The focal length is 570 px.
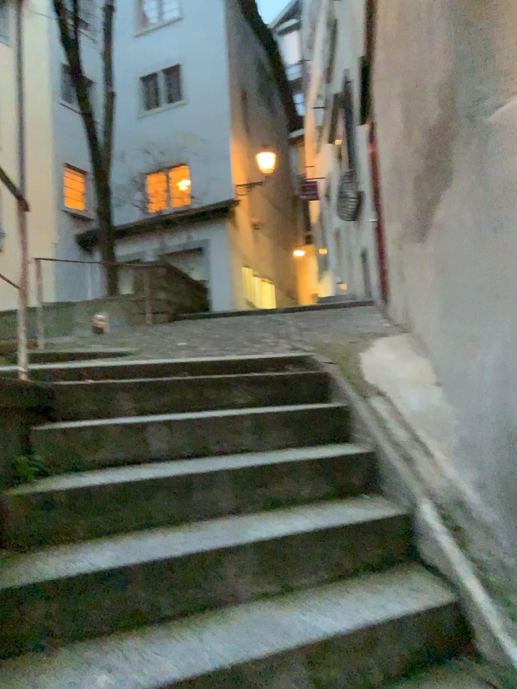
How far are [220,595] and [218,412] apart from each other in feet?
3.47

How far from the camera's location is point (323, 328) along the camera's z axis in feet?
15.2

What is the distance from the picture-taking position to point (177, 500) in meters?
2.01

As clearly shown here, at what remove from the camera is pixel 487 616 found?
1.59 metres

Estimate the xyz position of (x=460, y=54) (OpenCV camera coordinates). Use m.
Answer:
(0.69, -0.96, 1.94)

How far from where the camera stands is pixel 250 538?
1.84m

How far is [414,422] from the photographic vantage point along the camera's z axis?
2.50 meters

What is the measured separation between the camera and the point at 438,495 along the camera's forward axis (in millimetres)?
2064

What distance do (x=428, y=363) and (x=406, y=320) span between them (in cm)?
93

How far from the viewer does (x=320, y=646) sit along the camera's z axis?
4.80 feet

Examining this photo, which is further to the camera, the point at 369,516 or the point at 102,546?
the point at 369,516

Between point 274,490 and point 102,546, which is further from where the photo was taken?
point 274,490

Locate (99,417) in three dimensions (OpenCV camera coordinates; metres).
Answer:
(-0.67, 0.34, 2.41)

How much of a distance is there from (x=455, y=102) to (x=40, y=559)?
6.79ft

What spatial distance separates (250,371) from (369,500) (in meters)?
1.12

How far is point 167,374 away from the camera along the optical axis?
289cm

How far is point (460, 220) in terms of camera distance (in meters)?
2.19

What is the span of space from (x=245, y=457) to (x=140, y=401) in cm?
65

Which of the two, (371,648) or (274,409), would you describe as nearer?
(371,648)

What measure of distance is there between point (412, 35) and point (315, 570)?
2.55 metres

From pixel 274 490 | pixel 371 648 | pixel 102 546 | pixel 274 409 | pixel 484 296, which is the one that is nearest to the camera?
pixel 371 648

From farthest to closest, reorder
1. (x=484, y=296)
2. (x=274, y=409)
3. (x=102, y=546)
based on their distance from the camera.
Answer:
(x=274, y=409), (x=484, y=296), (x=102, y=546)

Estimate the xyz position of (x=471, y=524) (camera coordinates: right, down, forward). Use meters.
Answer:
(0.72, 0.63, 1.92)
